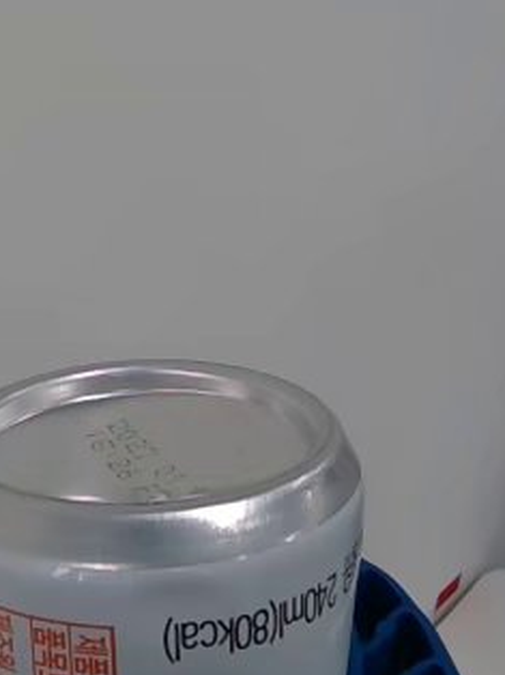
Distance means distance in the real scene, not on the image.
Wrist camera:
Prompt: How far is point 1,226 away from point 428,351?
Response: Roughly 34.9cm.

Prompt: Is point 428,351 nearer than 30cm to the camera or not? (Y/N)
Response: N.

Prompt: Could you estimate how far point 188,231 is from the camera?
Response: Roughly 35.8cm.

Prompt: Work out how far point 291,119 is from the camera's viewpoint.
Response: Roughly 38.6cm.

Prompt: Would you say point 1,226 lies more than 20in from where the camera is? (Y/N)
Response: N.

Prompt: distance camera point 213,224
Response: Roughly 36.9cm.

